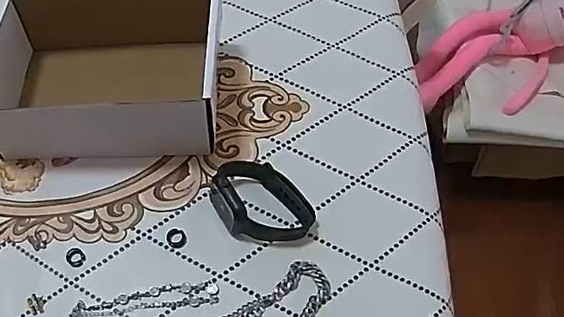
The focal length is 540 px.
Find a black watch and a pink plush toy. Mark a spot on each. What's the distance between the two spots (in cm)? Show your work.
Black watch: pixel (227, 202), depth ≈ 35.1 cm
Pink plush toy: pixel (550, 22), depth ≈ 75.4 cm
Offset in the image plane ≈ 55.6 cm
Depth offset = 75.4 − 35.1 = 40.3 cm
Distance = √(offset in the image plane² + depth offset²) = √(55.6² + 40.3²) = 68.7 cm
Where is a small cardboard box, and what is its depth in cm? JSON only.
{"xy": [112, 69], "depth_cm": 42.7}
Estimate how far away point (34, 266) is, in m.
0.354
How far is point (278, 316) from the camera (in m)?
0.353
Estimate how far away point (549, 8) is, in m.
0.750
